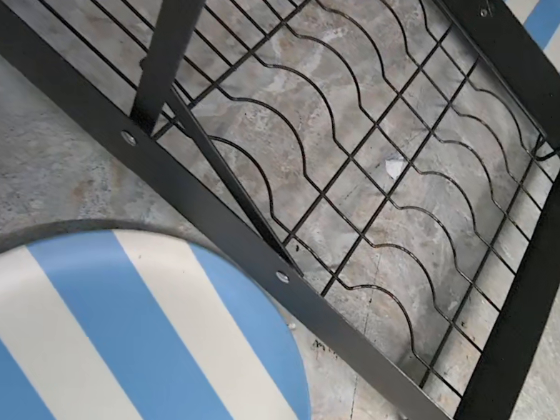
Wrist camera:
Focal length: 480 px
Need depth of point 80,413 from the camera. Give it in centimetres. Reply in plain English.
The depth is 26.5 centimeters.
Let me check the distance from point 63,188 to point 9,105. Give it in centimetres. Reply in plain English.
About 4.8 centimeters apart.
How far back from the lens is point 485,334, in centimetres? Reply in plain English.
Its depth is about 35.3 centimeters.
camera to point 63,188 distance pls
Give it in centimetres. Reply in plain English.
Point 63,188 sits about 29.5 centimeters away.
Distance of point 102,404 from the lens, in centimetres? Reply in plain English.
26.8 centimeters, roughly.
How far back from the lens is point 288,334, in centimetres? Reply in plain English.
Roughly 29.7 centimeters.
